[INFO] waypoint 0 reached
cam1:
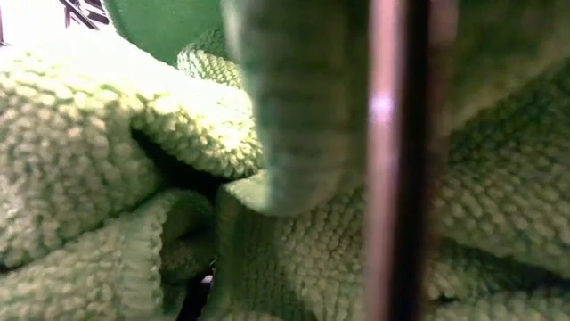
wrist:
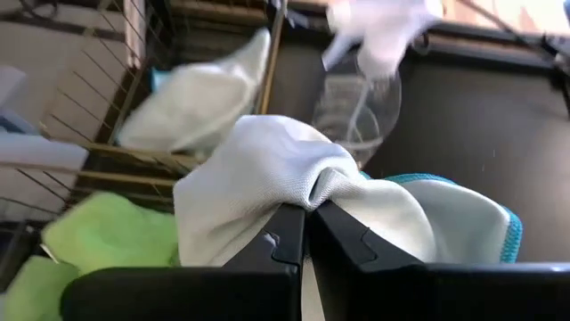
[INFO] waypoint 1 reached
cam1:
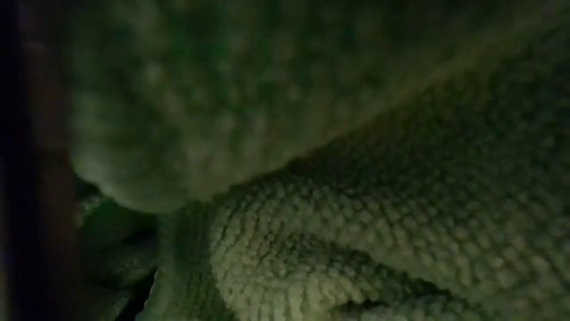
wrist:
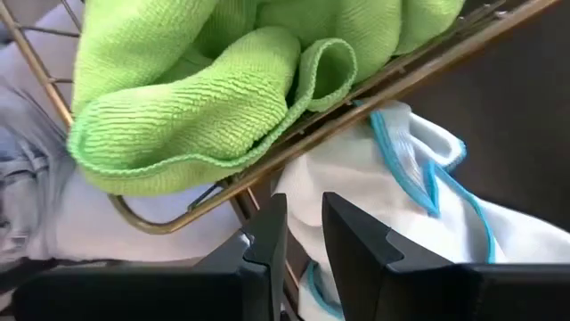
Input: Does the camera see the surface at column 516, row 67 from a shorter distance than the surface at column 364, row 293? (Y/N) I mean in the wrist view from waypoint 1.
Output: N
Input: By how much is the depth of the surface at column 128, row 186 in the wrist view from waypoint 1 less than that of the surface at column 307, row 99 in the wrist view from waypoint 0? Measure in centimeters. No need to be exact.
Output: 35
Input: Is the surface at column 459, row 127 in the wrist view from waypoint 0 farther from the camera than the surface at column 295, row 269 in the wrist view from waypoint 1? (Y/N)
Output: Y
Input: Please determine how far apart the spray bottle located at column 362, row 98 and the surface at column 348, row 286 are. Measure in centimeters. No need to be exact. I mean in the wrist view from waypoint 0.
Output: 24
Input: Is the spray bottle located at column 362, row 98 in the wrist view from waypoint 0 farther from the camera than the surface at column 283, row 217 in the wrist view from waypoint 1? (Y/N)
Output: Y
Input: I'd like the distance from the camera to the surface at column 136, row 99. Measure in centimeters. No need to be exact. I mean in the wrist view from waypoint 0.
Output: 44
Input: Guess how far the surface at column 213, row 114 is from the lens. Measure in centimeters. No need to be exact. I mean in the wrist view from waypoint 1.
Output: 11
